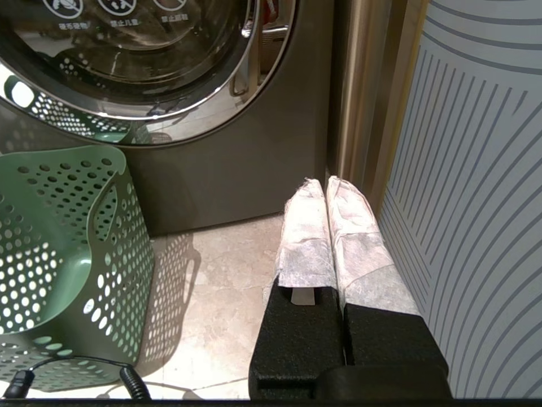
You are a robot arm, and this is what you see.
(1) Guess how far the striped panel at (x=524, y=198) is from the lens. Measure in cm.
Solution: 21.0 centimeters
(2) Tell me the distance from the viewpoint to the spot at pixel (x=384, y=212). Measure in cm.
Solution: 44.4 centimeters
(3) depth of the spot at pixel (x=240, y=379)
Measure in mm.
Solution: 696 millimeters
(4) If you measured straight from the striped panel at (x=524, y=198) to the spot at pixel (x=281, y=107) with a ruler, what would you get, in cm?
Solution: 56.0 centimeters
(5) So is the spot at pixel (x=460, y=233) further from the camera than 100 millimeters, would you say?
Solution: yes
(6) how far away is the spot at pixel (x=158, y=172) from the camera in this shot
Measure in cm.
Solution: 78.3 centimeters
